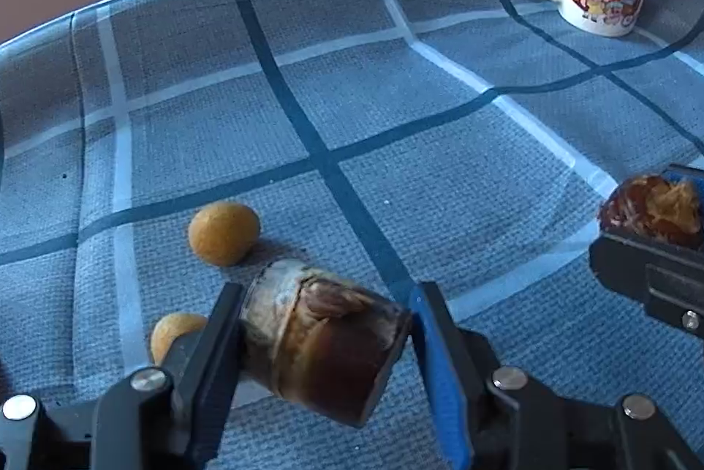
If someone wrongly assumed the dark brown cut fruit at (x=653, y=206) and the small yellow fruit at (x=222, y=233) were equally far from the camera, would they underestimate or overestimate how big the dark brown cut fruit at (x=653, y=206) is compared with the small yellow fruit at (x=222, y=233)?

overestimate

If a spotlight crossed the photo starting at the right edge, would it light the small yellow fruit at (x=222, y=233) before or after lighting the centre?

after

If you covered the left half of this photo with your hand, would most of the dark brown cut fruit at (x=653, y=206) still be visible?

yes

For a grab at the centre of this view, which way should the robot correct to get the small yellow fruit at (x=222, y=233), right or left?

left

